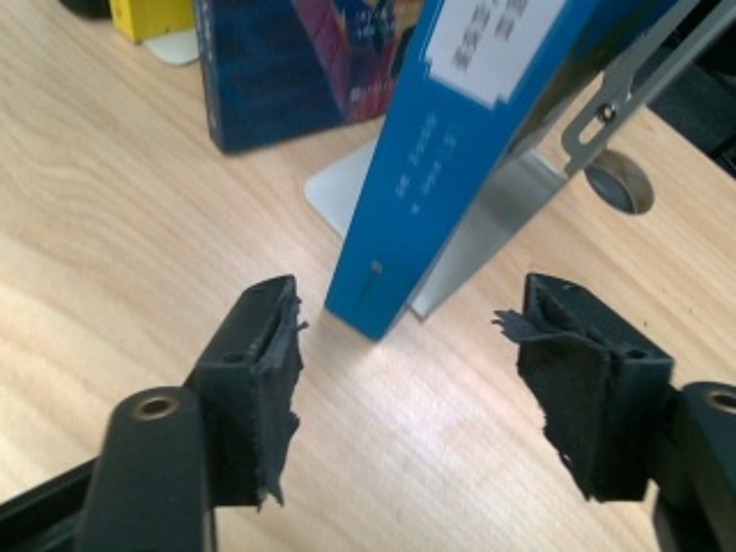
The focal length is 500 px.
[request] Which object, the surface at [688, 171] or the surface at [327, 451], has more distance to the camera?
[reply] the surface at [688, 171]
[request] Does the surface at [348, 392] lie farther from the camera than the surface at [589, 175]? (Y/N)
[reply] N
[request] What's farther from the viewpoint: the surface at [251, 141] or the surface at [58, 251]?
[reply] the surface at [251, 141]
[request] Estimate, in the real 3D scene, the distance from the surface at [403, 270] to the surface at [688, 171]. Measure in centimeters.
[reply] 27 cm
[request] Along the viewing direction, how far away is the surface at [403, 270]? Measure in centimeters.
[reply] 16 cm
[request] Distance of the surface at [589, 175] relative to the surface at [348, 392]? Measure in centimeters.
[reply] 20 cm
